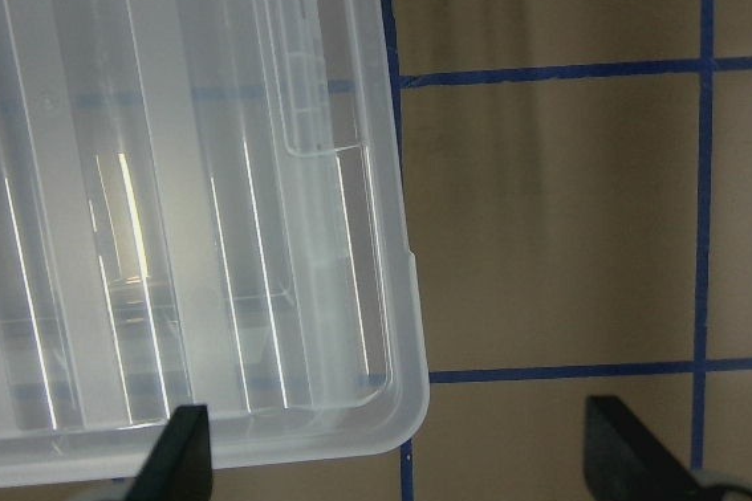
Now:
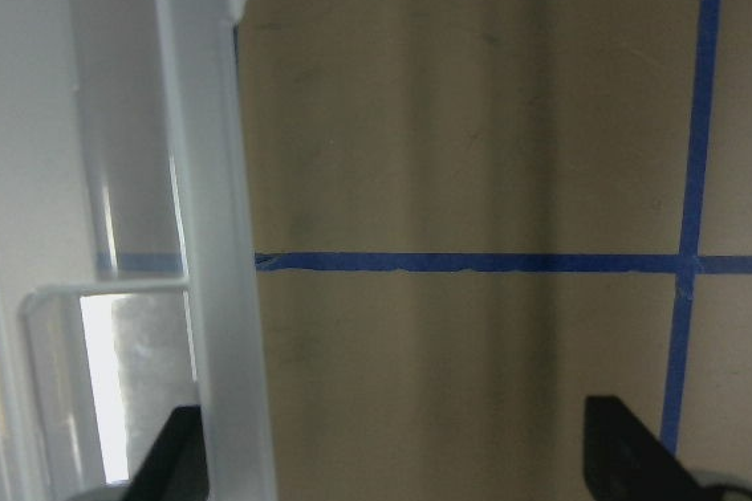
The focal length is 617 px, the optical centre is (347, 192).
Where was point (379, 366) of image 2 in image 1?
[495, 151]
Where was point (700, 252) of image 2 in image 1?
[715, 56]
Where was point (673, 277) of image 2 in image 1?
[697, 75]
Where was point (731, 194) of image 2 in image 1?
[733, 13]
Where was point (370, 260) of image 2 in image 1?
[485, 75]
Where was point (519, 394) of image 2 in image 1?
[594, 167]
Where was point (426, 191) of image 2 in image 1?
[522, 24]
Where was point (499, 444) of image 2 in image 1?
[582, 205]
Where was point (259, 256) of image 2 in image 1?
[409, 78]
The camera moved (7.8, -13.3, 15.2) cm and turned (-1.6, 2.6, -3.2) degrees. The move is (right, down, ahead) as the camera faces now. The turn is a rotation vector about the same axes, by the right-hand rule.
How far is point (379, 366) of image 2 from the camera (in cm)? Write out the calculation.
In image 1: (495, 151)
Lens distortion: small
Without the rotation = (495, 151) rotated by (1.6, -2.6, 3.2) degrees = (468, 142)
Parallax in y = 142 - 366 = -224 px
Pixels from centre = 142 - 192 = -50 px
Depth = (focal length * move down - pixels from centre * move ahead) / parallax = (617 * (-13.3) - (-50) * 15.2) / (-224) = (-8206.1 - (-760)) / (-224) = -7446.1 / (-224) = 33.2 cm
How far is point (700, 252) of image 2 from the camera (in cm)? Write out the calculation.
In image 1: (715, 56)
Lens distortion: small
Without the rotation = (715, 56) rotated by (1.6, -2.6, 3.2) degrees = (687, 61)
Parallax in y = 61 - 252 = -191 px
Pixels from centre = 61 - 192 = -131 px
Depth = (focal length * move down - pixels from centre * move ahead) / parallax = (617 * (-13.3) - (-131) * 15.2) / (-191) = (-8206.1 - (-1991.2)) / (-191) = -6214.9 / (-191) = 32.5 cm
